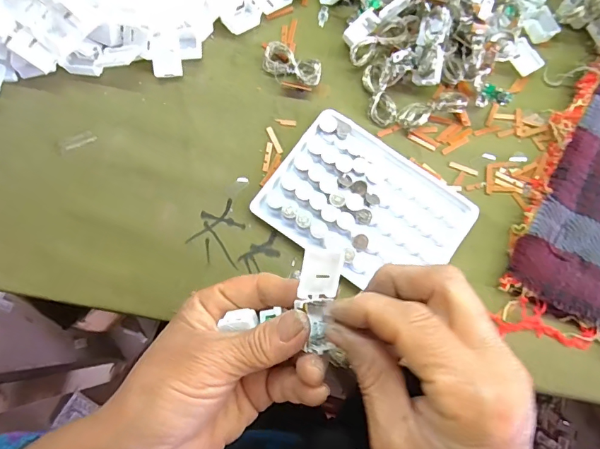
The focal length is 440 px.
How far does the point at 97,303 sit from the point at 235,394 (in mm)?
115

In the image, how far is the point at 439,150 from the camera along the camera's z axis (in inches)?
12.48

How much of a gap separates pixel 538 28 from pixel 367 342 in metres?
0.291

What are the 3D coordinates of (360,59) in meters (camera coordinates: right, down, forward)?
(0.044, -0.120, 0.319)

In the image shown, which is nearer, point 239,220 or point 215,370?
point 215,370

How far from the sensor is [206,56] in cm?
32.6

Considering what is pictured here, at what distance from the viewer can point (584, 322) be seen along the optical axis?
0.289 meters

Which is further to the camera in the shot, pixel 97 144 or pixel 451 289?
pixel 97 144

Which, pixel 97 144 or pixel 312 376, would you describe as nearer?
pixel 312 376

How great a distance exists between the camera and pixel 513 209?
0.311m

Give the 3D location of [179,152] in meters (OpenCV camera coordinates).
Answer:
(-0.083, -0.050, 0.306)

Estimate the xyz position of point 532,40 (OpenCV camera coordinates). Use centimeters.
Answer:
(18.1, -14.3, 33.7)

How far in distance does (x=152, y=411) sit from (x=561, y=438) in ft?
3.688

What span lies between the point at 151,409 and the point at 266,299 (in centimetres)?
7.6

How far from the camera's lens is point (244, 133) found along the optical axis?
0.313 meters

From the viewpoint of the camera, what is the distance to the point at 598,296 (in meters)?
0.281

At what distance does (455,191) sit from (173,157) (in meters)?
0.198

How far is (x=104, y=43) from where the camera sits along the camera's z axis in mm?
312

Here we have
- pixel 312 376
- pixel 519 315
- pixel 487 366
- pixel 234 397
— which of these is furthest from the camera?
pixel 519 315

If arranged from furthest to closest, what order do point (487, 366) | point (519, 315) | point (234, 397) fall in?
point (519, 315) → point (234, 397) → point (487, 366)

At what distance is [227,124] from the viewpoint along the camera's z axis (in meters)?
0.313

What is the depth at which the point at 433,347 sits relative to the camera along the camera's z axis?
0.534ft

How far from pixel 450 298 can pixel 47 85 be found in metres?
0.301
